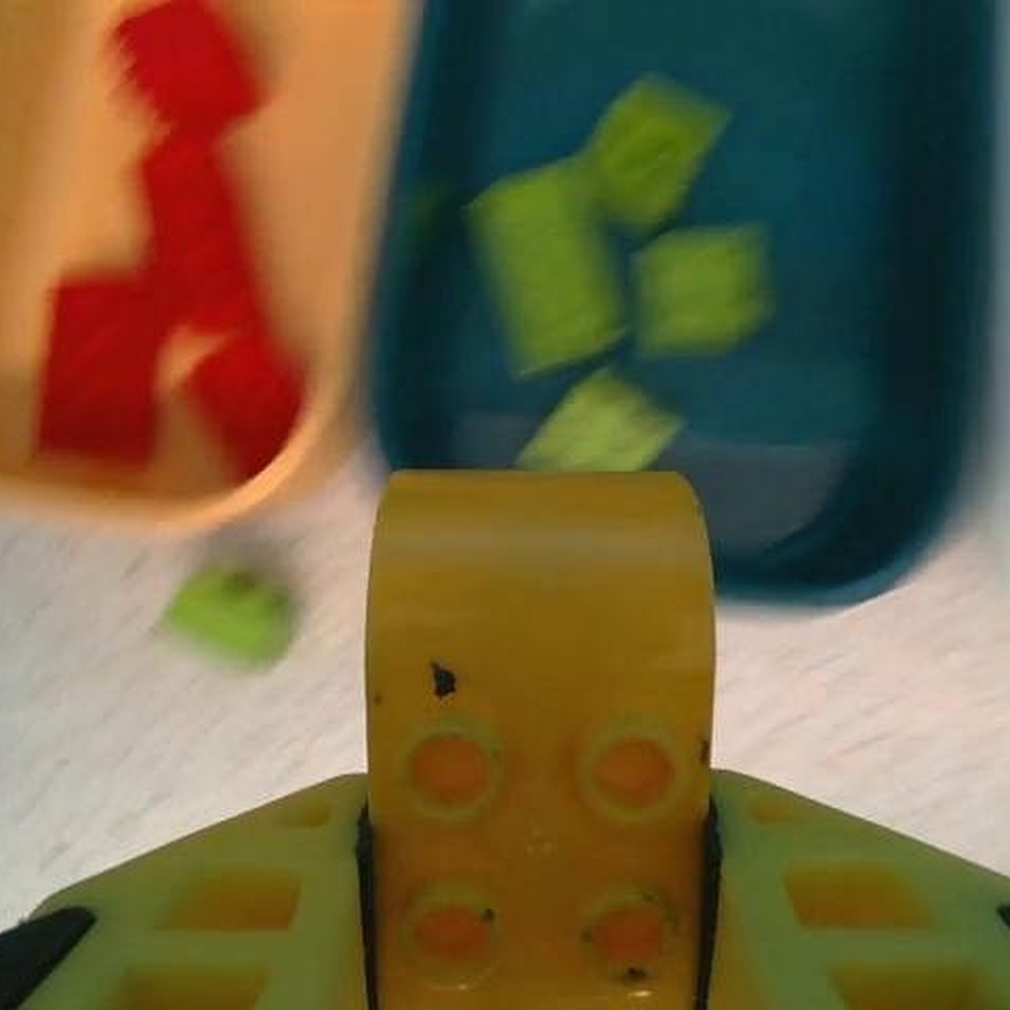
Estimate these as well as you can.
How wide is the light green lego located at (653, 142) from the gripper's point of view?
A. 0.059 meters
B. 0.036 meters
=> B. 0.036 meters
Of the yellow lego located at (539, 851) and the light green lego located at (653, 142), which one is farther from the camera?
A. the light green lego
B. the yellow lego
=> A. the light green lego
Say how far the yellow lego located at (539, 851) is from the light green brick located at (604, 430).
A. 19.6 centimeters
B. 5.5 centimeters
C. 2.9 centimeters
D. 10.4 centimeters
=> A. 19.6 centimeters
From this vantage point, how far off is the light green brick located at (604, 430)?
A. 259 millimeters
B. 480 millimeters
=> A. 259 millimeters
